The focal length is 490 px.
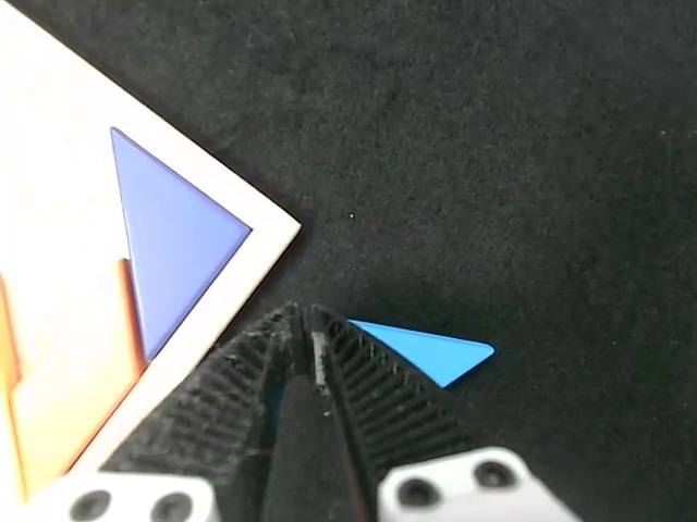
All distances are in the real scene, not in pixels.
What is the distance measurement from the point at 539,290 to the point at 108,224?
0.133 meters

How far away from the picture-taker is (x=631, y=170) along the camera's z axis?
157 mm

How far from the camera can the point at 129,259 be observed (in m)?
0.146

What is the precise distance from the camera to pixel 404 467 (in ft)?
0.263

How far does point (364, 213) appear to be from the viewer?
0.152 metres

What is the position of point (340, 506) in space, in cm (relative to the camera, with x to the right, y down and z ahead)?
(-0.1, 7.9, 15.4)

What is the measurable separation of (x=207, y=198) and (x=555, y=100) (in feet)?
0.365

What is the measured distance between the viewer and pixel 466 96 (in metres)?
0.153

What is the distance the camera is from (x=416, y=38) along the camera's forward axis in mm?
152

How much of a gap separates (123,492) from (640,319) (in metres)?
0.154

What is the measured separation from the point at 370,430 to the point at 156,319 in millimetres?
83

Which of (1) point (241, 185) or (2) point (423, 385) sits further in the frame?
(1) point (241, 185)

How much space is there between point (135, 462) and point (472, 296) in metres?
0.107

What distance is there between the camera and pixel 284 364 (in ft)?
0.383

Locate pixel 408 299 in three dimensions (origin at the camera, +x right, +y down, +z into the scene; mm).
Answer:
(21, 14, 154)

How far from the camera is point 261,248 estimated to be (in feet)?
0.484

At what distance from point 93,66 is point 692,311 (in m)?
0.201

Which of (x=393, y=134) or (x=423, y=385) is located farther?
(x=393, y=134)

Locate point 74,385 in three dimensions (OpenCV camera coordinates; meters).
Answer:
(-0.078, 0.038, 0.144)

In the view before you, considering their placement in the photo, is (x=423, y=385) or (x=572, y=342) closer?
(x=423, y=385)

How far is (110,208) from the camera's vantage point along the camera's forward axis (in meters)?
0.146
